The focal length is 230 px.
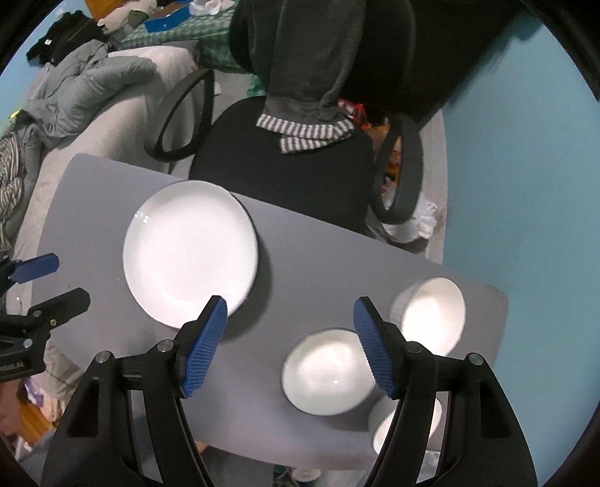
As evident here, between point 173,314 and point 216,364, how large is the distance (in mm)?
89

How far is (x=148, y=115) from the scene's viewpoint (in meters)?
0.705

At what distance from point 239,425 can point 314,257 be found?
27.4 cm

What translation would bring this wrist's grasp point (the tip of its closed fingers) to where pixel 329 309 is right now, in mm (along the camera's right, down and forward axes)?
(48, 50, 160)

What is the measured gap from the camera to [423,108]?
770 mm

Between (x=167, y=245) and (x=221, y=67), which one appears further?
(x=221, y=67)

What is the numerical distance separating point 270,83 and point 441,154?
0.681m

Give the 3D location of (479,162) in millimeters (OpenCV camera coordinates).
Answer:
(559, -242, 486)

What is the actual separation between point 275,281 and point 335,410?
18.1cm

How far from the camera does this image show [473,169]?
514mm

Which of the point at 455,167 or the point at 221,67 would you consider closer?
the point at 455,167

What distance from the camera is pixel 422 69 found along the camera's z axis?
574 millimetres

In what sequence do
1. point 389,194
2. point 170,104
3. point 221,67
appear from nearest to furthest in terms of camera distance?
1. point 170,104
2. point 389,194
3. point 221,67

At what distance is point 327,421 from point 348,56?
0.729 m

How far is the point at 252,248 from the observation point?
0.262 m

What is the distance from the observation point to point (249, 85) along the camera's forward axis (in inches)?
45.29

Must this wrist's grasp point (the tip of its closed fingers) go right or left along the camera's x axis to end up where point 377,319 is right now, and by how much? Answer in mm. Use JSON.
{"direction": "right", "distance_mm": 36}

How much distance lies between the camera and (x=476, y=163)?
50.1 centimetres

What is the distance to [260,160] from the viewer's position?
0.564 metres

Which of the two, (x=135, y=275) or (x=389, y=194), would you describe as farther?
(x=389, y=194)

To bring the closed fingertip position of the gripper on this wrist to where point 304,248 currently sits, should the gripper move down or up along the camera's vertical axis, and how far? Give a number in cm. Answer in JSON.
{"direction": "up", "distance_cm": 3.1}

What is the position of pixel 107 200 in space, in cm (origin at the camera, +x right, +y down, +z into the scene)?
(-31.2, -7.3, 29.4)

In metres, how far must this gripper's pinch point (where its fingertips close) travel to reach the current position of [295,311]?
0.165

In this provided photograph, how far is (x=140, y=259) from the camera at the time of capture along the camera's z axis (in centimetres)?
26.0

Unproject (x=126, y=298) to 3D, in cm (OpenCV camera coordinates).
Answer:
(-24.6, 8.1, 27.4)

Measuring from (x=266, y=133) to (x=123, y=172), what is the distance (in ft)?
1.285

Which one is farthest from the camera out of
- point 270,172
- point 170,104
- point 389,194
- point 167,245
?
point 389,194
